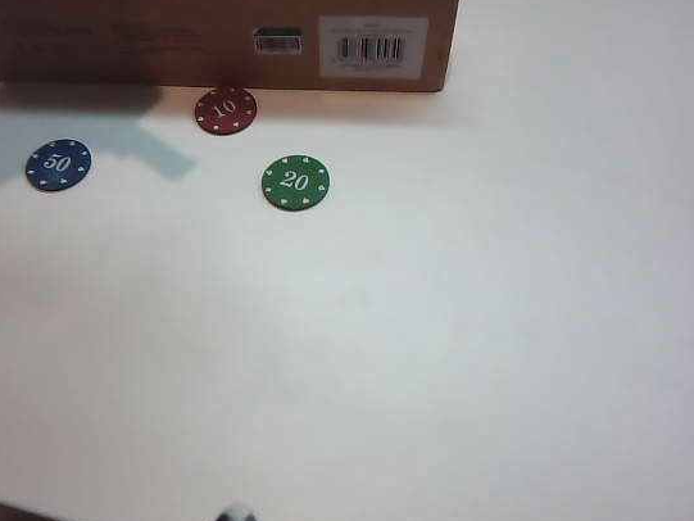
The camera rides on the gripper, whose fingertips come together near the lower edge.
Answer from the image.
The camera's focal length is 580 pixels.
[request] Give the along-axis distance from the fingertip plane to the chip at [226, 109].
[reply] 30.2 cm
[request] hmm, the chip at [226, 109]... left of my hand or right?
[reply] left
